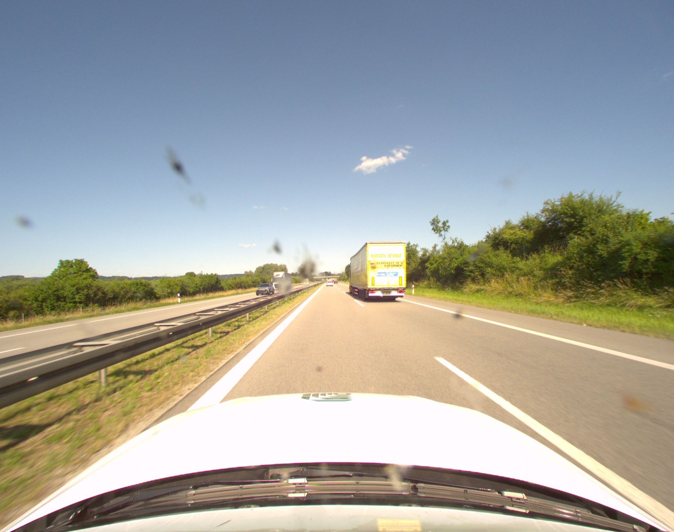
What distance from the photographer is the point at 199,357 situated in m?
5.78

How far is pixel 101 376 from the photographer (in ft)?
14.0

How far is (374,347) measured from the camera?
688cm

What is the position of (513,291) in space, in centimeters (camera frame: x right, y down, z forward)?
(1120, 168, 1989)

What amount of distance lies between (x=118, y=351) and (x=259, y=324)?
6.45 m

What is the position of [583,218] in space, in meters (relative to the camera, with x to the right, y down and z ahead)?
(15.12, -2.84, 19.62)

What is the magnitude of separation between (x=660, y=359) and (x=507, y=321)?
207 inches

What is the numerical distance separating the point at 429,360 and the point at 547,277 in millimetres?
15757

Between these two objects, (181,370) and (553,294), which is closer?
(181,370)

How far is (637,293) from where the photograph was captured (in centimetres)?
1241

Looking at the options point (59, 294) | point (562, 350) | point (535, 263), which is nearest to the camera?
point (562, 350)

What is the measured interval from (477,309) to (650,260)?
250 inches

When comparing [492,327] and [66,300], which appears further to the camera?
[66,300]

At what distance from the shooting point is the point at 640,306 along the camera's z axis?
12.0 meters

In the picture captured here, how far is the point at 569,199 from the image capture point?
20.1 meters

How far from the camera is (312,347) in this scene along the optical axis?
22.7 ft

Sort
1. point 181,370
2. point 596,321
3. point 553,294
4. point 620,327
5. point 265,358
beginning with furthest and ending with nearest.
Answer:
point 553,294
point 596,321
point 620,327
point 265,358
point 181,370

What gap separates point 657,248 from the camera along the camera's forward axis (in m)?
12.2

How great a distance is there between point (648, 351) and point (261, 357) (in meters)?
7.78

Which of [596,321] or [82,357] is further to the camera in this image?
[596,321]

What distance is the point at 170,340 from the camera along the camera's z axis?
5.43 m

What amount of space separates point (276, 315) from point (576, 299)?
14.1m

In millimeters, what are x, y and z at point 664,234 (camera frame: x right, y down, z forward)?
(12557, -1181, 12407)
